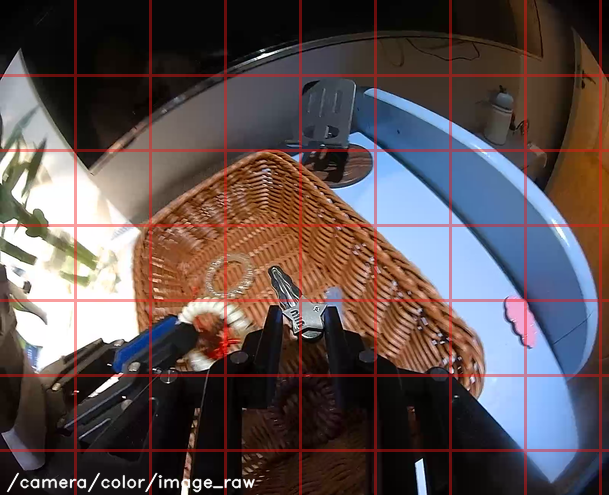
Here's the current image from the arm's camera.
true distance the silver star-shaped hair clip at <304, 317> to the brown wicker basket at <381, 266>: 59 millimeters
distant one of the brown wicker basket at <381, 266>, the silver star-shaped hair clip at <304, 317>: the brown wicker basket
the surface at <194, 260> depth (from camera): 250 millimeters
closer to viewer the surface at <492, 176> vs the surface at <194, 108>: the surface at <492, 176>
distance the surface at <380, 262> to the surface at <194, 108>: 330 millimeters
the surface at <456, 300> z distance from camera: 163 millimeters
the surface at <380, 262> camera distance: 141 millimeters
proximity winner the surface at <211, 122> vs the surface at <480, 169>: the surface at <480, 169>
